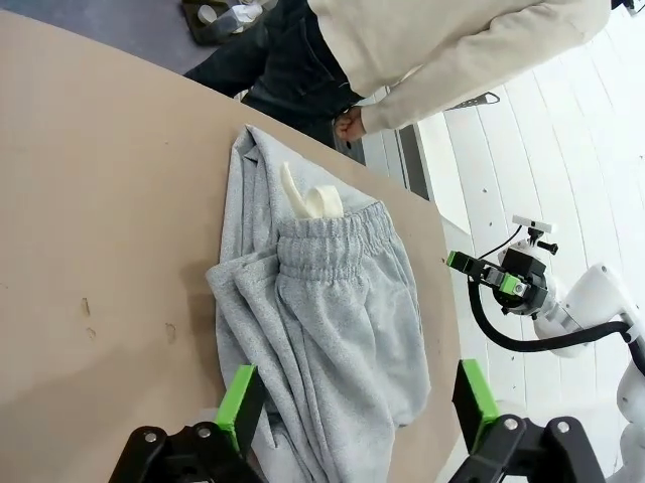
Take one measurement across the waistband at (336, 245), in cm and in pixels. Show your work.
Real size ≈ 4.3 cm
Edges: (331, 219), (342, 278)
Size in pixels = √((342 - 331)² + (278 - 219)²) = 60 px
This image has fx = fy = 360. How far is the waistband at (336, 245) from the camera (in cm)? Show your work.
Depth = focal length × real size / size in pixels = 360 × 4.3 / 60 = 25.8 cm
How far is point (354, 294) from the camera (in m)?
0.264
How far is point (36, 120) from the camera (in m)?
0.140
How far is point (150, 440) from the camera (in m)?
0.080
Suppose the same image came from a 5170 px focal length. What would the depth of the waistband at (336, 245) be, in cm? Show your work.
Depth = focal length × real size / size in pixels = 5170 × 4.3 / 60 = 370.5 cm
